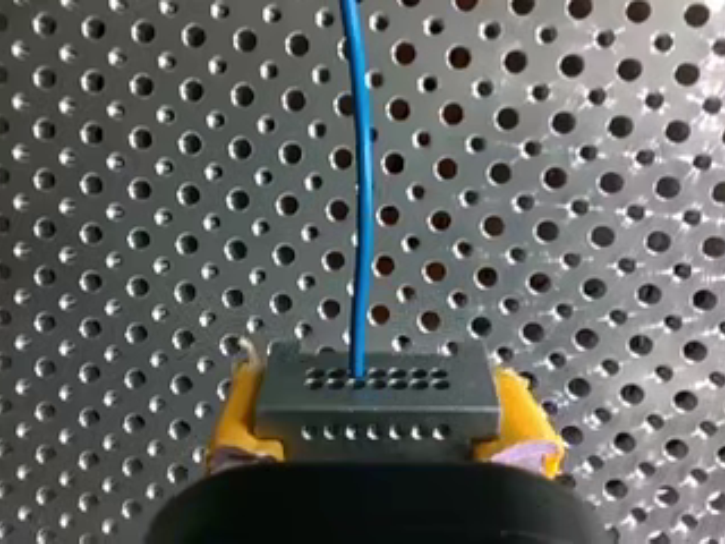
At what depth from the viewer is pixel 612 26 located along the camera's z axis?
0.245m

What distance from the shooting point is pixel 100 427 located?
0.295 m

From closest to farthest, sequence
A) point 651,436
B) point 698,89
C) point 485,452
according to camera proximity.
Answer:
1. point 485,452
2. point 698,89
3. point 651,436

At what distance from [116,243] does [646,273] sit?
20.9cm

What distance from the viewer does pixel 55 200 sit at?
0.920 ft

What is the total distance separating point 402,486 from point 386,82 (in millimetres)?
198

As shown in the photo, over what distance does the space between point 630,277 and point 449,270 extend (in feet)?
0.223

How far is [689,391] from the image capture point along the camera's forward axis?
26.2 centimetres

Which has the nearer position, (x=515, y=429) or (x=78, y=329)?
(x=515, y=429)

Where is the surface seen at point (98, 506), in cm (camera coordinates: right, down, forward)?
(-11.7, 10.4, 30.1)

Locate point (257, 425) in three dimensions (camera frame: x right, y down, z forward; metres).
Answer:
(-0.019, 0.028, 0.122)

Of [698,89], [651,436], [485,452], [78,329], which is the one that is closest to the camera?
[485,452]

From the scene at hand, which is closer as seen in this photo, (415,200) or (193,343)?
(415,200)

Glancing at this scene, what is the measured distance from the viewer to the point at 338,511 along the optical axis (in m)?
0.081

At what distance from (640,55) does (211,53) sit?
0.157 metres

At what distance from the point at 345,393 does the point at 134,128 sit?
18.8 cm

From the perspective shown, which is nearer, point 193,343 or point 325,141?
point 325,141

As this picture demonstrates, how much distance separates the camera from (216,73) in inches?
10.50

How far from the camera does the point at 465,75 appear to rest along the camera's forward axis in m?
0.253

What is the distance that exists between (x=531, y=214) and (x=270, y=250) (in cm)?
10.2

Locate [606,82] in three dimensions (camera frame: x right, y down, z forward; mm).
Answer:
(88, -68, 248)

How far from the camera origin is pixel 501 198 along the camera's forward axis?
259 millimetres

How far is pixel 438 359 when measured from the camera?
133mm
